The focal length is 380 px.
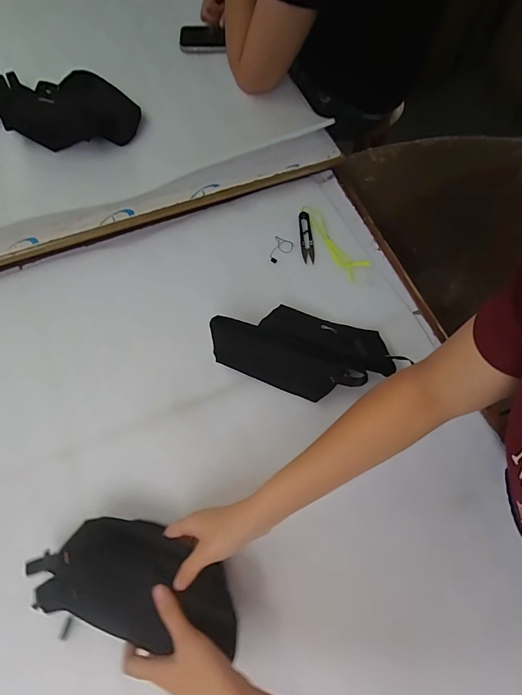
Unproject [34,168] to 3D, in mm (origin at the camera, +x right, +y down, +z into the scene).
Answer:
(-392, -310, 655)

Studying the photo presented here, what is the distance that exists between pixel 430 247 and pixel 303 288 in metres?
1.056

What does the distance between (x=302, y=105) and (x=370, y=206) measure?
58.4 centimetres

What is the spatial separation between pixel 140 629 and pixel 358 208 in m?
0.698

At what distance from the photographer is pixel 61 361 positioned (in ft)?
1.977

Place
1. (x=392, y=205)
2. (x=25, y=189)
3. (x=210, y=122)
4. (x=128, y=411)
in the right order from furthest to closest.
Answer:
(x=392, y=205) > (x=210, y=122) > (x=25, y=189) > (x=128, y=411)

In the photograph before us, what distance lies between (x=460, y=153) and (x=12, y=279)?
1.118 m

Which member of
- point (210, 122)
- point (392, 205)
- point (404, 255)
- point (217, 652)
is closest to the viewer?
point (217, 652)

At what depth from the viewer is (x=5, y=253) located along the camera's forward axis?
593 mm

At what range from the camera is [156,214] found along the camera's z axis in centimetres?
64.3

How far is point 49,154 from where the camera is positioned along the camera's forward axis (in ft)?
2.181

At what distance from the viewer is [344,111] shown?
0.873m

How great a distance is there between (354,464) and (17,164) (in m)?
0.725

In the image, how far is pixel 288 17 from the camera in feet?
1.989

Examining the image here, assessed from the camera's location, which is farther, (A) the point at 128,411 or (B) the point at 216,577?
(A) the point at 128,411

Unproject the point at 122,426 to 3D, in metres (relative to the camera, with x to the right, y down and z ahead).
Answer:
(-0.201, 0.115, 0.549)

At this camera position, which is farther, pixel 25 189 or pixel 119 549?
pixel 25 189

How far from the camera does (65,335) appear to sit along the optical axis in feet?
2.018

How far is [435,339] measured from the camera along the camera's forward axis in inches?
23.97

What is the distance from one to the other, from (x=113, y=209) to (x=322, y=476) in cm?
53.1

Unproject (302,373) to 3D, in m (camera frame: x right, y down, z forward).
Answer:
(0.059, 0.036, 0.536)

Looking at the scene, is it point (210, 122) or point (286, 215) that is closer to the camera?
point (286, 215)

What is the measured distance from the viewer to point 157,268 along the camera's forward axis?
66.3 centimetres
